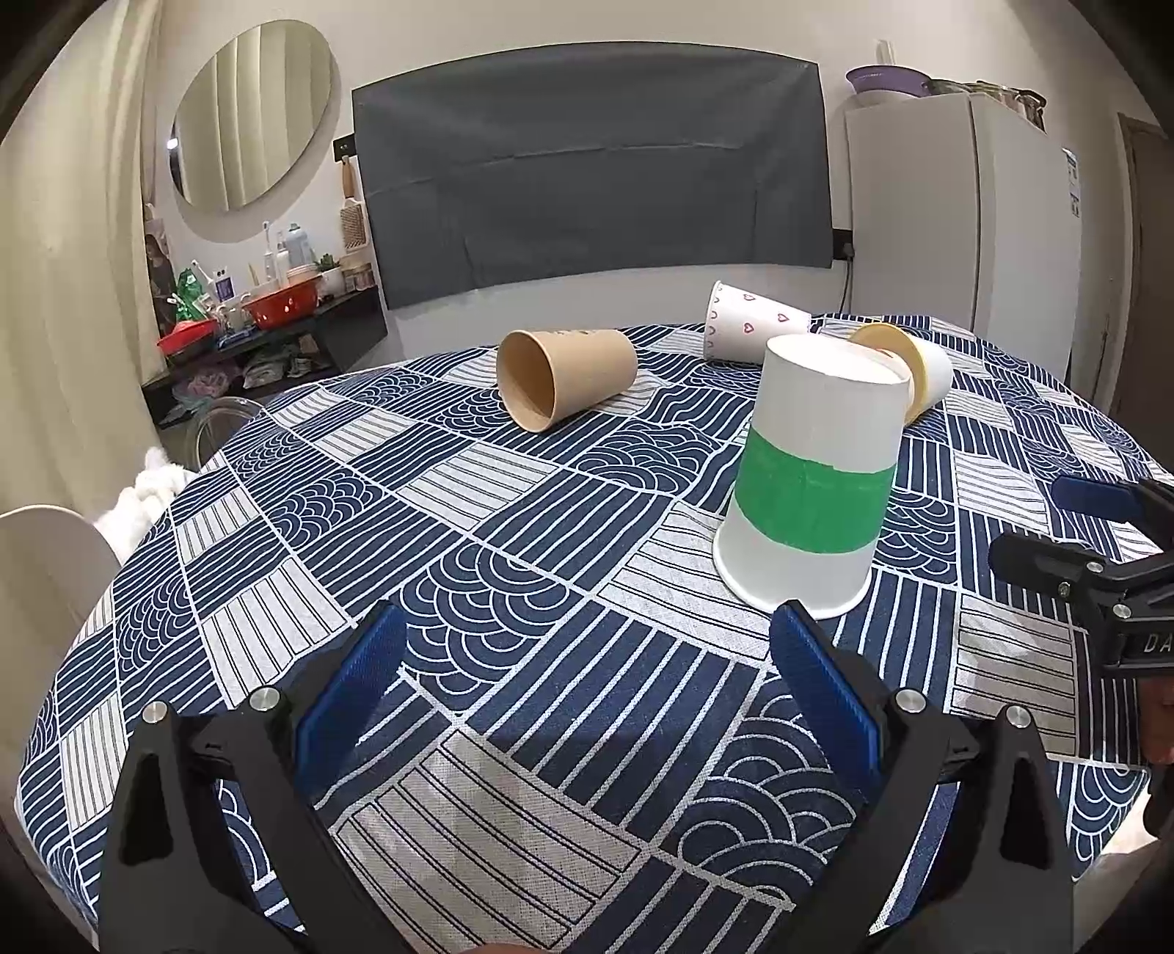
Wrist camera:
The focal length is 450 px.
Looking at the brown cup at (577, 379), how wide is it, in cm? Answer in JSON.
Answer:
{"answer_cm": 5.7}
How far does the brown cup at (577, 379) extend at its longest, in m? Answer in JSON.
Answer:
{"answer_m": 0.099}
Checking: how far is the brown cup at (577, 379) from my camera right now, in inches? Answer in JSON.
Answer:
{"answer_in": 11.3}
